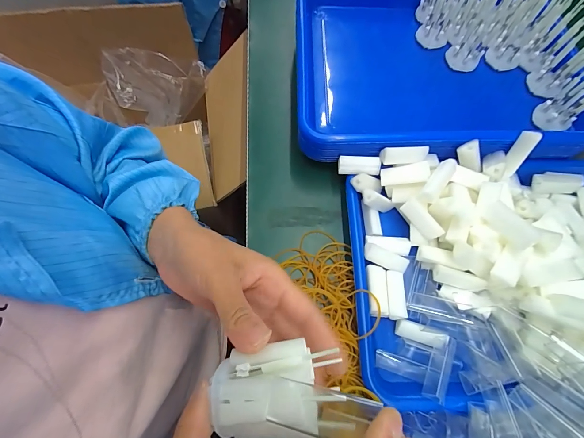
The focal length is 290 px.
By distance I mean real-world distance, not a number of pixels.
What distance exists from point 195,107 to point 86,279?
62.7 centimetres

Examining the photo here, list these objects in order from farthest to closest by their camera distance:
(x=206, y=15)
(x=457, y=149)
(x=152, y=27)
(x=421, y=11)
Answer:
(x=206, y=15) → (x=152, y=27) → (x=421, y=11) → (x=457, y=149)

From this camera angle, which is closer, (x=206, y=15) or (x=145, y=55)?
(x=145, y=55)

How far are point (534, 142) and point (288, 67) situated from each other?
31.5cm

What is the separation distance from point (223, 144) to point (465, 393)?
0.711 m

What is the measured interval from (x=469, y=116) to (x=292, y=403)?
1.323ft

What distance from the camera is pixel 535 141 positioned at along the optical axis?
0.299 meters

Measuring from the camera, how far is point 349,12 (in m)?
0.406

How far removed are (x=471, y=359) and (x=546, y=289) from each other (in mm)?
90

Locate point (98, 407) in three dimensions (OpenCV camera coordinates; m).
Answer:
(-0.133, 0.130, 0.198)

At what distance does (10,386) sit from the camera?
0.528ft

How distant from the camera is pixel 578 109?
1.041 ft

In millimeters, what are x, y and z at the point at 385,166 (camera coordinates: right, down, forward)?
(100, -56, 317)

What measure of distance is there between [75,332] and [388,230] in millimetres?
299

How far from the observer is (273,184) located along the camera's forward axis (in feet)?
1.184

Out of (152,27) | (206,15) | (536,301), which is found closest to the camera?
(536,301)

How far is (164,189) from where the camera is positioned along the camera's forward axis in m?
0.258

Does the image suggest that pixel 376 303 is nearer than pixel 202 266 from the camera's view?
No

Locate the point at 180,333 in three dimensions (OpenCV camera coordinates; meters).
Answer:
(-0.117, 0.120, 0.303)

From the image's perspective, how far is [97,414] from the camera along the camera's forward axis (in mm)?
197

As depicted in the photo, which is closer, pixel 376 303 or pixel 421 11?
pixel 376 303

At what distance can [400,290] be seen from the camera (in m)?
0.295

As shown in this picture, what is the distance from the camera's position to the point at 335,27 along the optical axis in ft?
1.309
